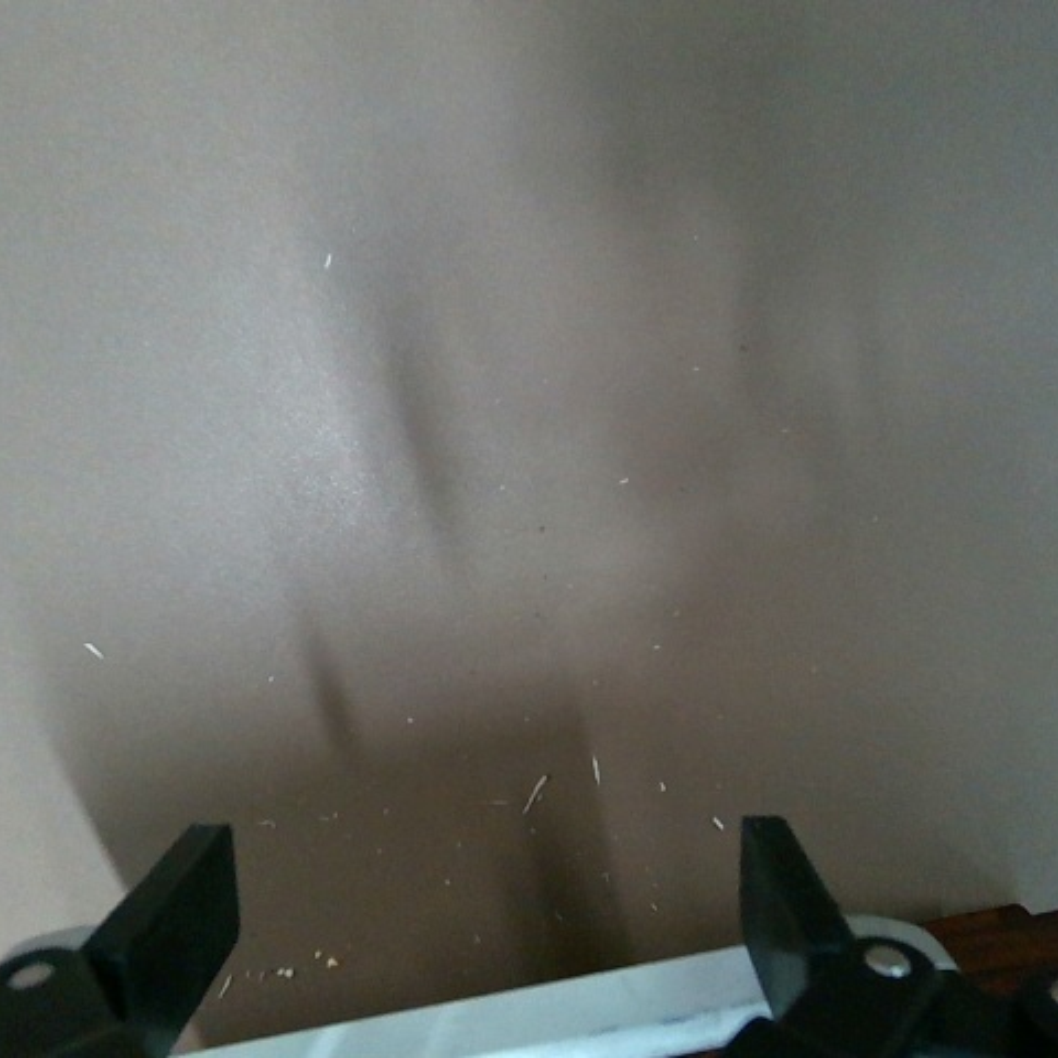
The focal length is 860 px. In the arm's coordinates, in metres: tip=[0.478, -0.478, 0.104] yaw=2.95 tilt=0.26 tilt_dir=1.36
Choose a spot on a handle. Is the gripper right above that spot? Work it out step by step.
Handle: at (567, 1017)
Going straight down, the gripper lands at: (496, 616)
Offset right in the picture ≈ 0.018 m
Offset up in the picture ≈ -0.084 m
Picture right, in the arm's axes = (cos(yaw), sin(yaw)) = (cos(2.95), sin(2.95)) = (-0.982, 0.190)
Picture up, in the arm's axes = (-sin(yaw), cos(yaw)) = (-0.190, -0.982)
Move = offset right × picture right + offset up × picture up = 0.018 × (-0.982, 0.190) + (-0.084) × (-0.190, -0.982) = (-0.002, 0.086) m
New position = tip + move = (0.478, -0.478) + (-0.002, 0.086) = (0.476, -0.392) m
Distance to move = √((-0.002)² + 0.086²) = 0.086 m
Lined up (within 0.02 m)? 0.086 ≥ 0.02, so no
